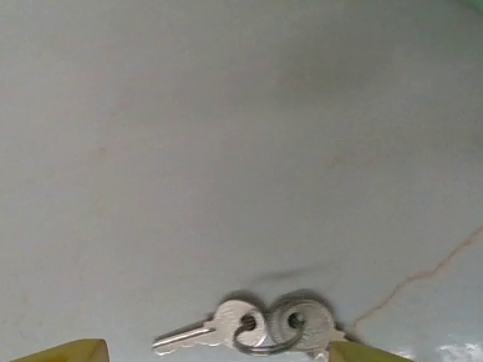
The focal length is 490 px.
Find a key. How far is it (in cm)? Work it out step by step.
Pixel: (293, 312)
Endpoints: (283, 300), (322, 352)
Span in pixels = sqrt((322 - 283)^2 + (352 - 300)^2) = 65 px
Real span ≈ 2.0 cm
Depth = focal length * real span / span in pixels = 490 * 2.0 / 65 = 15.1 cm
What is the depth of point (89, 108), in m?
0.146
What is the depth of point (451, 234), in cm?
13.0
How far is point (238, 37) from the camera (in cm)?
13.1
